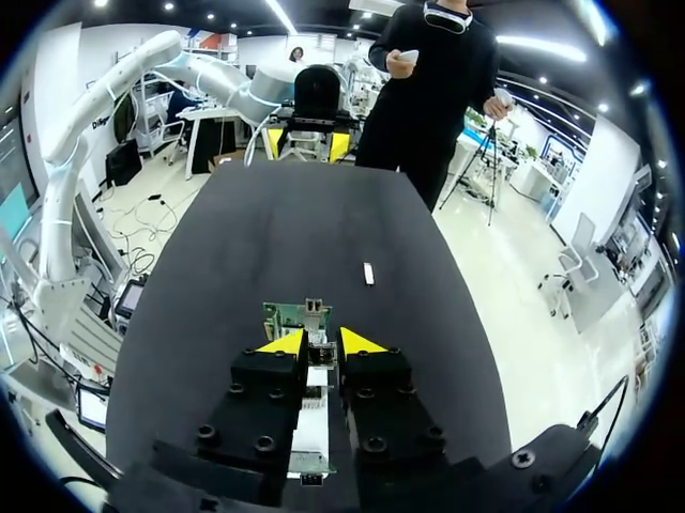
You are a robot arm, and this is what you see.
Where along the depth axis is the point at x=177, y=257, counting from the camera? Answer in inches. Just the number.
16.0
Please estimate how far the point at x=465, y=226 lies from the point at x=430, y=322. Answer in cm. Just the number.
208.4
